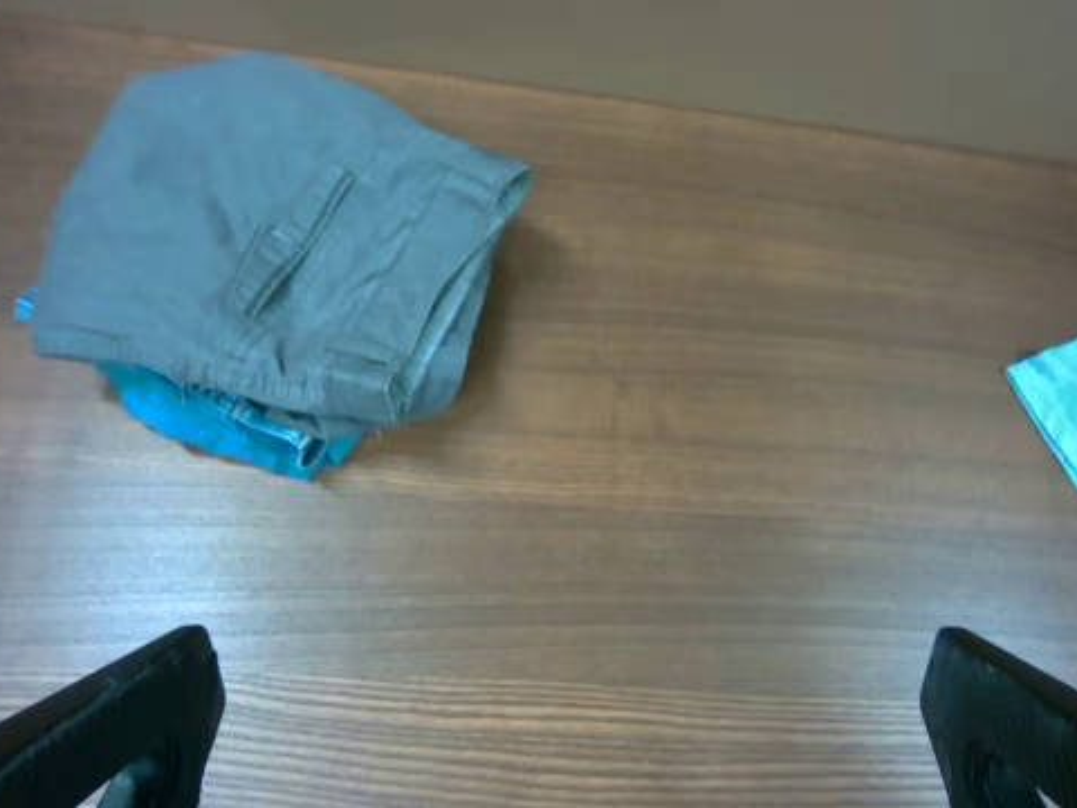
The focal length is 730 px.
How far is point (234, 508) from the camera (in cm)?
47.5
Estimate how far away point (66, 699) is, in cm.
7.1
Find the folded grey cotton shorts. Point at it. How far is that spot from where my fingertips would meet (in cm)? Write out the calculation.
Where the fingertips would meet: pixel (572, 664), depth ≈ 9.5 cm
Folded grey cotton shorts: pixel (274, 268), depth ≈ 46.0 cm
Forward = object depth - fingertip depth = 46.0 - 9.5 = 36.5 cm
Right of the fingertips ≈ -19.2 cm
Down from the fingertips ≈ -12.1 cm
Total distance = √(forward² + right² + down²) = √(36.5² + (-19.2)² + (-12.1)²) = 43.0 cm
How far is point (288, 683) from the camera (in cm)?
44.3
